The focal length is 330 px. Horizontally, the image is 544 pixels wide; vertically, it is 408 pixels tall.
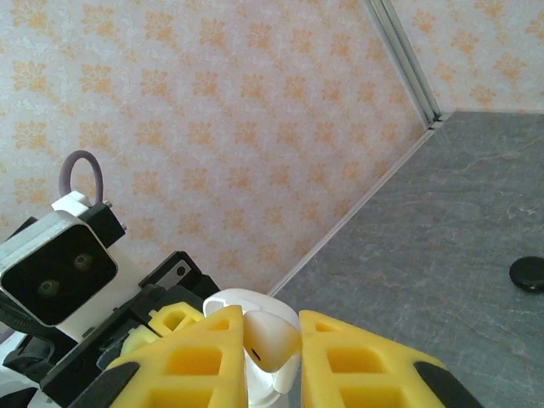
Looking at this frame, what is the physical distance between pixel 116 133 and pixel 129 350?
531mm

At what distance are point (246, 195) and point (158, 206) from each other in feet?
0.604

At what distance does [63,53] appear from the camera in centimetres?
54.0

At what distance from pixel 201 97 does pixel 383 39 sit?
43.9 cm

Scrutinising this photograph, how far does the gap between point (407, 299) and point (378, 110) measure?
0.474m

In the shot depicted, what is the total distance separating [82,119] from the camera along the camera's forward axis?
0.575m

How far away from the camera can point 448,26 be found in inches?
25.65

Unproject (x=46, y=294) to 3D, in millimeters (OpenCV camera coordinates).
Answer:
(-107, 44, 153)

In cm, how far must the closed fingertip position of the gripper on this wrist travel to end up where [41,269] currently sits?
12.1

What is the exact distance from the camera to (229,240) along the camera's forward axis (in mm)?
745

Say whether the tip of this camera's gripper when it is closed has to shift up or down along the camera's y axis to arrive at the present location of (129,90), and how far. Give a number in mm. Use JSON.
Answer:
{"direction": "up", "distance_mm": 233}

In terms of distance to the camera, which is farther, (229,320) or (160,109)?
(160,109)

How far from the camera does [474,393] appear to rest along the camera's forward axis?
0.385 meters

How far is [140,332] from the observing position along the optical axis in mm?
165

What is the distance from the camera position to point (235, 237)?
74.9 cm

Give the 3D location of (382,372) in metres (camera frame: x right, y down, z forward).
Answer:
(0.021, 0.035, 0.066)

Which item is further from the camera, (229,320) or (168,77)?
(168,77)

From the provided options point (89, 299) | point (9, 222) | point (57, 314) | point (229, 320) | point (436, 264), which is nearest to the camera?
point (229, 320)

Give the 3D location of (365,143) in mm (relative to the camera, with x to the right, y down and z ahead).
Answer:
(223, -143, 818)

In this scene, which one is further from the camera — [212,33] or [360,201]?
[360,201]

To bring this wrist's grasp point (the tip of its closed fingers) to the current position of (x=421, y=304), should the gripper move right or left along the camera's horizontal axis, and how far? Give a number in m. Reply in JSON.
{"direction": "right", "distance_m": 0.221}

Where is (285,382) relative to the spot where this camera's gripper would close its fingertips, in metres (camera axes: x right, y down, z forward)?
(0.003, 0.026, 0.019)

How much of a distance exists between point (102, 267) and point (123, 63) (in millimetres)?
520

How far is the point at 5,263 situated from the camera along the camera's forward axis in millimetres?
142

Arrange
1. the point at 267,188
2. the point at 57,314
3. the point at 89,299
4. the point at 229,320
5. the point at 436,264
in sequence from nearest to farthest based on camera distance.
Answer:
the point at 229,320 → the point at 57,314 → the point at 89,299 → the point at 436,264 → the point at 267,188

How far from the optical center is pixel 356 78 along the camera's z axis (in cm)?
76.1

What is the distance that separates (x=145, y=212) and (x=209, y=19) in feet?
1.262
